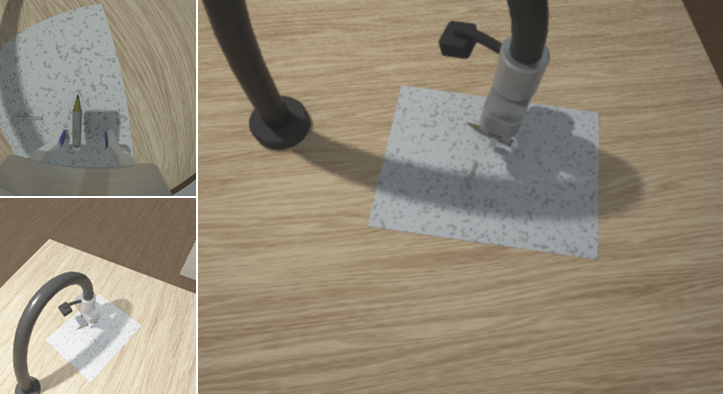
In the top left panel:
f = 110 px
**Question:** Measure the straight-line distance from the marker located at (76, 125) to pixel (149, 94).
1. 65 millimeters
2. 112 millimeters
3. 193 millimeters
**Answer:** 2

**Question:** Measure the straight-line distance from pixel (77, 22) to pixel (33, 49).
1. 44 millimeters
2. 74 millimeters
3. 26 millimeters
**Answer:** 2

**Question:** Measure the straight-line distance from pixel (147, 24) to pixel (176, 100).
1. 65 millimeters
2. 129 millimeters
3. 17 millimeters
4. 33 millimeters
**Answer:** 2

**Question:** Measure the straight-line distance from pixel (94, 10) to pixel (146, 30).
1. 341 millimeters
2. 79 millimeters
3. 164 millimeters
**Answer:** 2

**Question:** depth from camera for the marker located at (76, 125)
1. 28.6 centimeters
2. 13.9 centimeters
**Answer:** 2

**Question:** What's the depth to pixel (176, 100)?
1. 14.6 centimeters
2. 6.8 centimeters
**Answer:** 1

